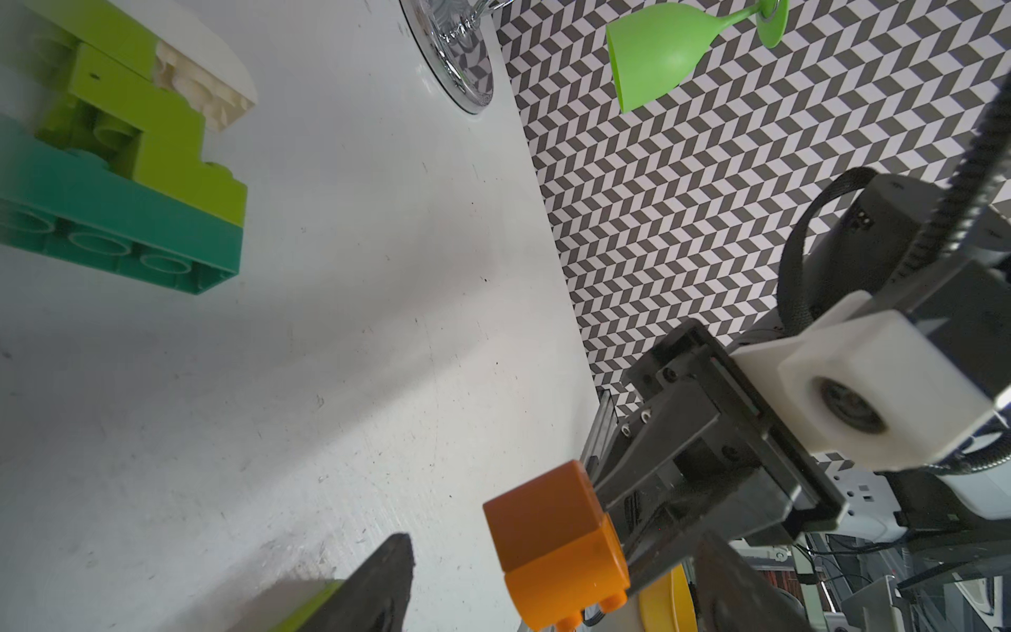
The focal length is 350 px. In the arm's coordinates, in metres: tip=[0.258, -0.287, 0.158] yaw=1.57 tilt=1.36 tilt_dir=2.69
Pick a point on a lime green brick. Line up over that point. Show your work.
Lime green brick: pixel (145, 130)
Going straight down, the gripper lands at: (238, 562)
Offset right in the image ≈ -0.101 m
Offset up in the image ≈ 0.112 m
Image right, in the arm's axes = (cos(yaw), sin(yaw)) = (cos(1.57), sin(1.57)) = (0.001, 1.000)
Image up, in the arm's axes = (-sin(yaw), cos(yaw)) = (-1.000, 0.001)
Move = offset right × image right + offset up × image up = -0.101 × (0.001, 1.000) + 0.112 × (-1.000, 0.001) = (-0.112, -0.101) m
New position = tip + move = (0.258, -0.287) + (-0.112, -0.101) = (0.146, -0.388) m
Length of the move = √((-0.112)² + (-0.101)²) = 0.151 m
Lined up before the move (within 0.02 m)? 0.151 ≥ 0.02, so no
